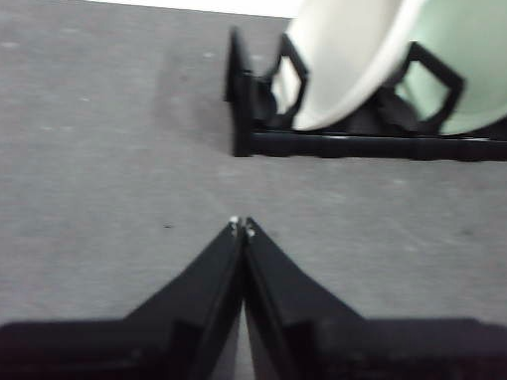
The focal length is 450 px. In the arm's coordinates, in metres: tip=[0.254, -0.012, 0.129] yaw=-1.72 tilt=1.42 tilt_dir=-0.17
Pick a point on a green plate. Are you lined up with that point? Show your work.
Green plate: pixel (493, 33)
Going straight down, the gripper lands: below the image
Error right in the image ≈ 0.239 m
Error up in the image ≈ 0.320 m
Image right, in the arm's axes = (cos(yaw), sin(yaw)) = (cos(-1.72), sin(-1.72)) = (-0.149, -0.989)
Image up, in the arm's axes = (-sin(yaw), cos(yaw)) = (0.989, -0.149)
Move = error right × image right + error up × image up = 0.239 × (-0.149, -0.989) + 0.320 × (0.989, -0.149) = (0.281, -0.284) m
New position = tip + move = (0.254, -0.012) + (0.281, -0.284) = (0.535, -0.296) m
Distance to move = √(0.281² + (-0.284)²) = 0.400 m
Lined up (within 0.02 m)? 0.400 ≥ 0.02, so no
